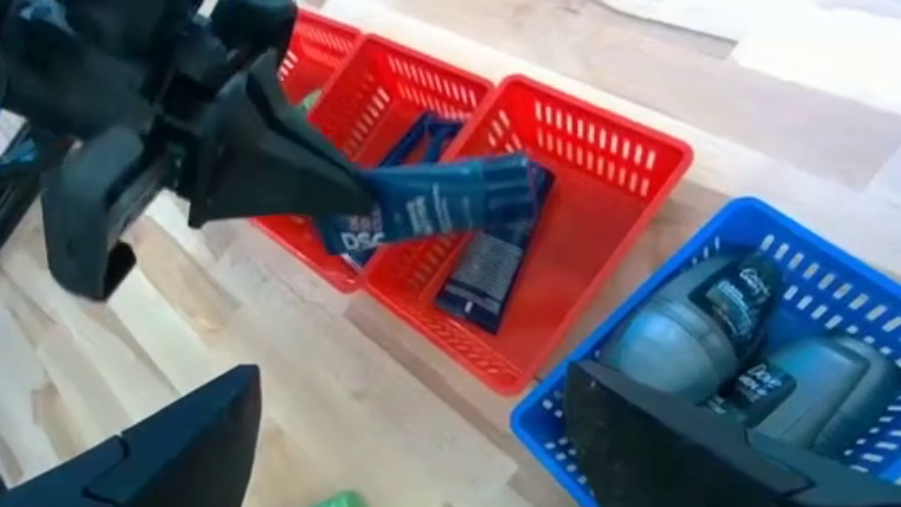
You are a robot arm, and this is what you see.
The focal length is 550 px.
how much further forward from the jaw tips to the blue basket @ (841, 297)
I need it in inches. Approximately 5.1 in.
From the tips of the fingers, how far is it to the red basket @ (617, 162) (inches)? Around 10.0 in to the red basket @ (617, 162).
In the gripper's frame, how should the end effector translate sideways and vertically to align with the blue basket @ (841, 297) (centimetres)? Go 19.6 cm to the right and 2.7 cm down.
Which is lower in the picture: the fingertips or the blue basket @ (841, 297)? The fingertips are lower in the picture.
